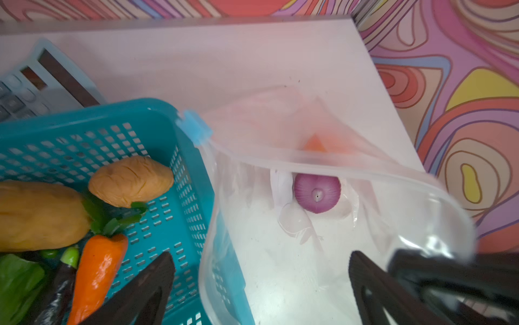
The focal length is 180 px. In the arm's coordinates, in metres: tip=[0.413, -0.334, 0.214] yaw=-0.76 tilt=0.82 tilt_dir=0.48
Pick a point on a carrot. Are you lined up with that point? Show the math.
Carrot: at (98, 270)
Going straight down, the gripper lands at: (215, 236)
Offset right in the image ~ -0.126 m
Offset up in the image ~ -0.026 m
Image right, in the arm's axes = (cos(yaw), sin(yaw)) = (cos(-0.76), sin(-0.76)) = (0.725, -0.689)
Image up, in the arm's axes = (-sin(yaw), cos(yaw)) = (0.689, 0.725)
Move = offset right * image right + offset up * image up = -0.126 * (0.725, -0.689) + (-0.026) * (0.689, 0.725) = (-0.109, 0.068) m
Goal = tip + move = (0.413, -0.334) + (-0.109, 0.068) = (0.304, -0.266) m
Distance to move = sqrt((-0.109)**2 + 0.068**2) = 0.128 m
Lined up (within 0.02 m)? 0.128 >= 0.02, so no
